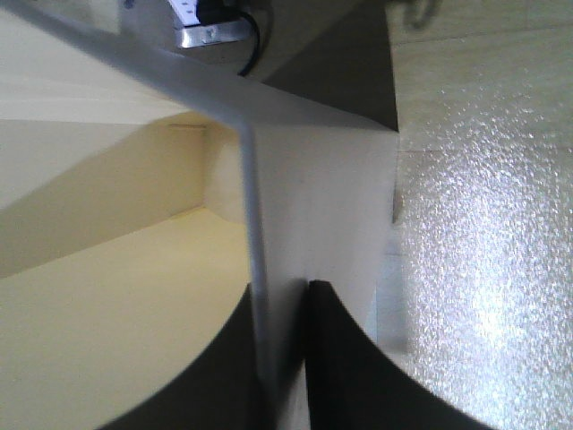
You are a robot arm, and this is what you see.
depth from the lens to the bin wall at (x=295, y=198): The camera depth at the bin wall at (x=295, y=198) is 10.4cm.
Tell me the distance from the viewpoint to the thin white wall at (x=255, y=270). The distance between the camera and the thin white wall at (x=255, y=270) comes out to 8.7cm.
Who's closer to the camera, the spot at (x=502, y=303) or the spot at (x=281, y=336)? Between the spot at (x=281, y=336) and the spot at (x=502, y=303), the nearer to the camera turns out to be the spot at (x=281, y=336).
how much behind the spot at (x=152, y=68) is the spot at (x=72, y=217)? Behind the spot at (x=152, y=68), at a greater camera distance, sits the spot at (x=72, y=217), by 29.8cm.
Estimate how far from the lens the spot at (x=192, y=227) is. The spot at (x=192, y=227) is at a depth of 54.2cm.
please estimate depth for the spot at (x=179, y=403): The picture puts the spot at (x=179, y=403) at a depth of 6.3cm.
